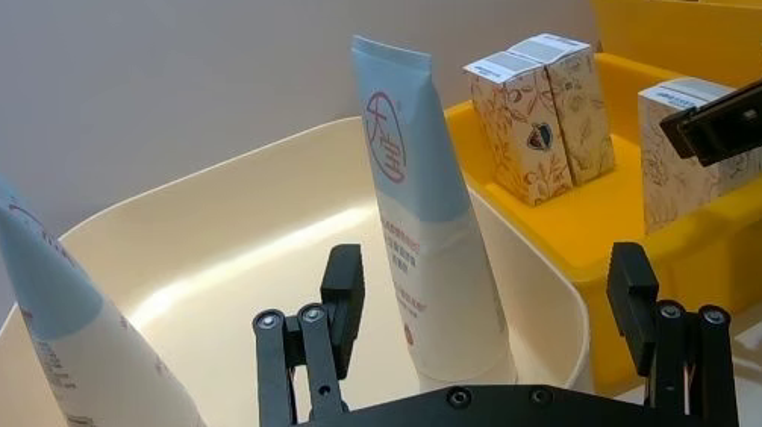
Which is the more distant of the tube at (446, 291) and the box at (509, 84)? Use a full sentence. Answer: Of the tube at (446, 291) and the box at (509, 84), the one with the larger depth is the box.
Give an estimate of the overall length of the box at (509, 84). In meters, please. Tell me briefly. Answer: End to end, the box at (509, 84) spans about 0.109 m.
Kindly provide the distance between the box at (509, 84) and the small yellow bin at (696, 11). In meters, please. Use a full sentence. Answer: Taking depth into account, the box at (509, 84) and the small yellow bin at (696, 11) are 0.131 m apart.
